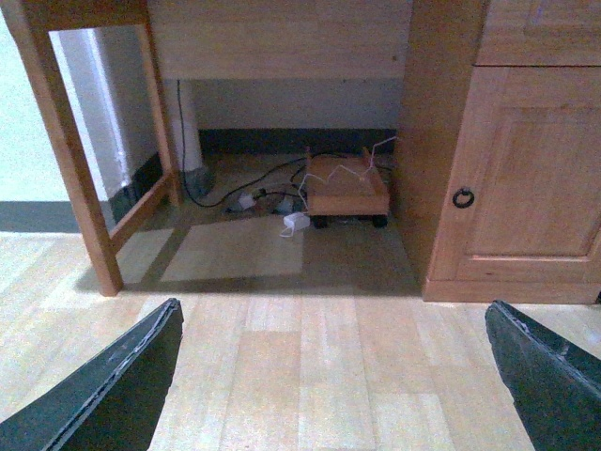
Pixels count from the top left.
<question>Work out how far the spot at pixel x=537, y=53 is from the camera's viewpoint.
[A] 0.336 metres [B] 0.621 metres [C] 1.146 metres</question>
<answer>B</answer>
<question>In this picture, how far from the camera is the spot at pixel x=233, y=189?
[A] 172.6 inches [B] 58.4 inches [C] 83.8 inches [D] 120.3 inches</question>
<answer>B</answer>
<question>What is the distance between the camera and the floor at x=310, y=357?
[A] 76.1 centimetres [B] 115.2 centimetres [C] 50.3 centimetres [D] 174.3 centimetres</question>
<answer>A</answer>
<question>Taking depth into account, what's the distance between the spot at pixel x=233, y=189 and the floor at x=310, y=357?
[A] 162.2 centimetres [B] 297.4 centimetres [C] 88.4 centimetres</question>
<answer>C</answer>
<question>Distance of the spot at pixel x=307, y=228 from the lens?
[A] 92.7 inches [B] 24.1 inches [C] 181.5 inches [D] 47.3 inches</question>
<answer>D</answer>
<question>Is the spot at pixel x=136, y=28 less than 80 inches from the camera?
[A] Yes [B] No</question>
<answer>A</answer>
